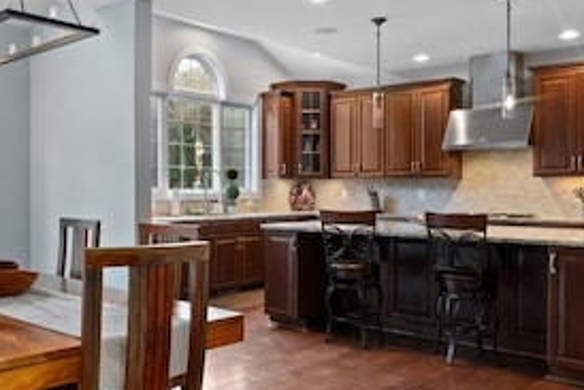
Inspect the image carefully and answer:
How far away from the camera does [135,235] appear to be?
4714mm

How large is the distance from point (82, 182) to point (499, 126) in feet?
13.9

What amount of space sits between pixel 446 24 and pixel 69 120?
11.4ft

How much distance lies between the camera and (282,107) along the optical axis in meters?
7.87

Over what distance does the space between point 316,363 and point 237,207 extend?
3.69 meters

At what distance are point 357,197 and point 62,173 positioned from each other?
4.04 metres

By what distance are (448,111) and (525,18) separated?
1.67m

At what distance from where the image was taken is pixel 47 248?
5381 millimetres

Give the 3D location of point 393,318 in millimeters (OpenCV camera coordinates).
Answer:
(768, 965, 5028)

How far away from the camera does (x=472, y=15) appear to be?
18.3ft

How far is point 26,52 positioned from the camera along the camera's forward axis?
9.80ft

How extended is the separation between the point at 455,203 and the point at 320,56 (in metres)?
2.34

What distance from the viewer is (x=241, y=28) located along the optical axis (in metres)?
5.79

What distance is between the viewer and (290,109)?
797 centimetres

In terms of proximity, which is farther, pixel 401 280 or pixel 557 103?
pixel 557 103

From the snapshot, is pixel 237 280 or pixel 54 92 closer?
pixel 54 92

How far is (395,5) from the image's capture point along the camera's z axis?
17.1 feet

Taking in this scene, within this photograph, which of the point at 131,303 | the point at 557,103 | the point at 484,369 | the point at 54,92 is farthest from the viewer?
the point at 557,103

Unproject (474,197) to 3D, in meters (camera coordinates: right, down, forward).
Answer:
(2.01, 0.02, 7.31)

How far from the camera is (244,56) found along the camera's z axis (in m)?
7.85

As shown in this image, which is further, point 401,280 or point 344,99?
point 344,99

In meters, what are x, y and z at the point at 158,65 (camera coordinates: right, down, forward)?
(-1.48, -1.42, 6.77)

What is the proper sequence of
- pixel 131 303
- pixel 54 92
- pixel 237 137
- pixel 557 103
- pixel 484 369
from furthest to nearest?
pixel 237 137 → pixel 557 103 → pixel 54 92 → pixel 484 369 → pixel 131 303
